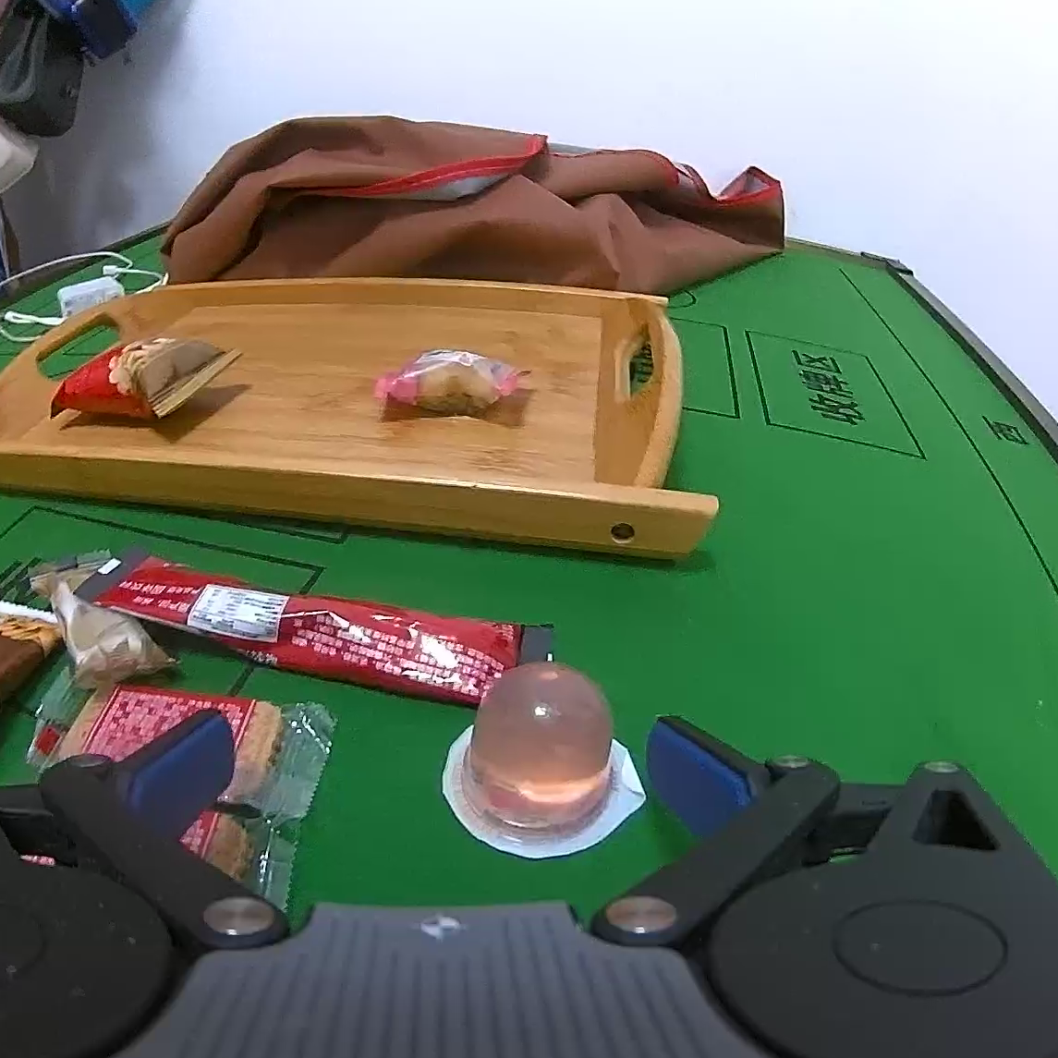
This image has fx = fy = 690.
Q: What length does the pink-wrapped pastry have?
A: 6.7 cm
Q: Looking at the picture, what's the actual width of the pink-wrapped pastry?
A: 3.0 cm
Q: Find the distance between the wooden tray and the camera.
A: 25.1 cm
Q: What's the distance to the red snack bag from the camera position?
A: 30.1 cm
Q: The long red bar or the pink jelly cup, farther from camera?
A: the long red bar
